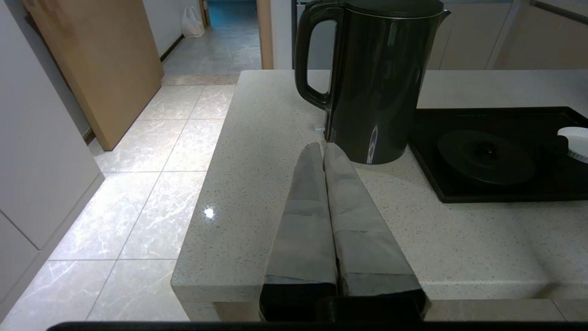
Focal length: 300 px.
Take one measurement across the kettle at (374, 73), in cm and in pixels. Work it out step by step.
Real size ≈ 18.4 cm
Edges: (295, 47), (420, 88)
Size in pixels = √((420 - 295)² + (88 - 47)²) = 132 px
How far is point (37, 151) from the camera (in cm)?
132.1
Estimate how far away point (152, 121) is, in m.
2.321
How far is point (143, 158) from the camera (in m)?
1.939
